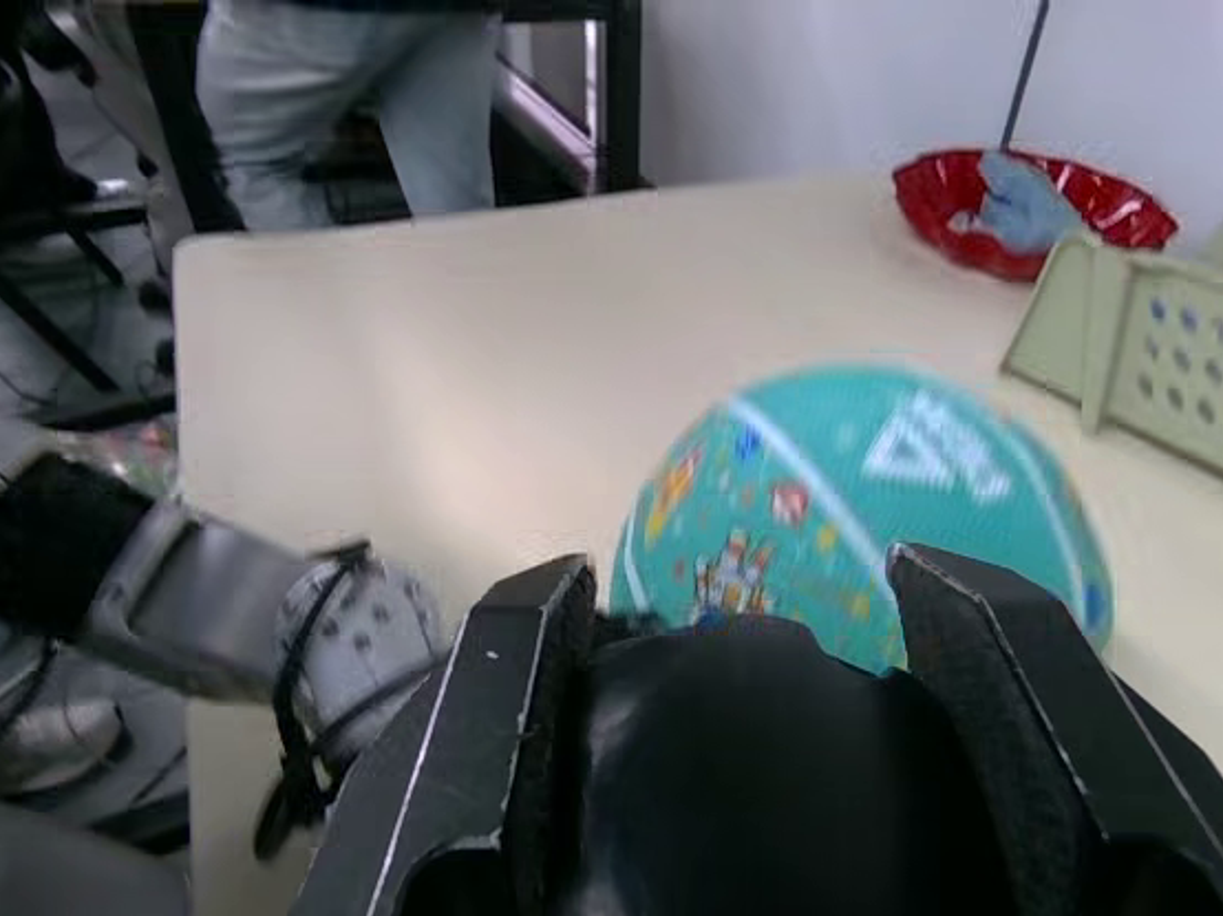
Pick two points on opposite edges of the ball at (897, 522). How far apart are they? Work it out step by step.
Actual size ≈ 14.3 cm
Opposite edges: (661, 467), (1106, 571)
Apparent size = √((1106 − 661)² + (571 − 467)²) = 457 px
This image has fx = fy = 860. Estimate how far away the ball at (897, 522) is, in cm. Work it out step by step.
Depth = focal length × actual size / apparent size = 860 × 14.3 / 457 = 26.9 cm
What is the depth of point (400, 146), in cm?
129.3
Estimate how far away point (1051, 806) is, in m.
0.061
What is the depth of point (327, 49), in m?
1.109
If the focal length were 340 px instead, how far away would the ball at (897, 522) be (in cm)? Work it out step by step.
Depth = focal length × actual size / apparent size = 340 × 14.3 / 457 = 10.6 cm
